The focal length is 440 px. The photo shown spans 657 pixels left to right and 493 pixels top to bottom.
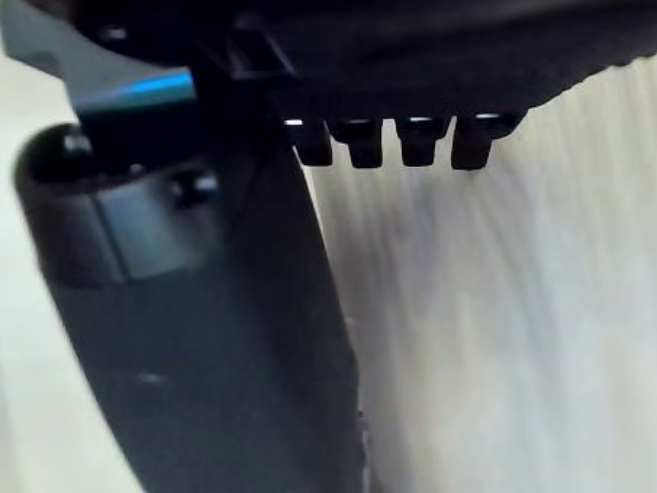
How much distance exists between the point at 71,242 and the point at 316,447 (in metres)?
0.05

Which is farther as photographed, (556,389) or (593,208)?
(556,389)

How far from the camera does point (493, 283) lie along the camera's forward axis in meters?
0.20

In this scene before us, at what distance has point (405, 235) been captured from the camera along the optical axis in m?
0.26

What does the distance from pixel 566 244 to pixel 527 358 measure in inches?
2.23

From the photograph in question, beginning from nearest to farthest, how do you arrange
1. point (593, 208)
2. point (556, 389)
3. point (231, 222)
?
point (231, 222) → point (593, 208) → point (556, 389)

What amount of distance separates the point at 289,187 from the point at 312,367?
0.03 metres

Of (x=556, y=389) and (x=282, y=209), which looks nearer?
(x=282, y=209)

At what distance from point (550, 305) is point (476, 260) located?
45 millimetres

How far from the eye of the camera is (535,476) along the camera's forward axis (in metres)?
0.19

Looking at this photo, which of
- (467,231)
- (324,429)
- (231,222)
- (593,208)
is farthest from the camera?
(467,231)

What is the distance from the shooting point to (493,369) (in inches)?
8.13

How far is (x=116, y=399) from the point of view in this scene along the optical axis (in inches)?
2.61

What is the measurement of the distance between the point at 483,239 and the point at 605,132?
7.4cm

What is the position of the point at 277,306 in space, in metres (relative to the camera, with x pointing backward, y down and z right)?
(-0.067, 0.009, -0.007)

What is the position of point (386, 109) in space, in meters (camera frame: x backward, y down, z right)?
(-0.071, -0.023, 0.010)

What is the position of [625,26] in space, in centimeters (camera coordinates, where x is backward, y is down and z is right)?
(-4.9, -2.7, 3.6)

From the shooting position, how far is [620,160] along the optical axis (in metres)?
0.14

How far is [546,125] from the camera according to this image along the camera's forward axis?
0.535 feet

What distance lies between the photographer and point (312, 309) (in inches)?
2.95

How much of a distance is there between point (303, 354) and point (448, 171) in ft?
0.55

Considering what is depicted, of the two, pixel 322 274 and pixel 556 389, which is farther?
pixel 556 389

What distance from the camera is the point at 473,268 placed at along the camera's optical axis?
0.21 m
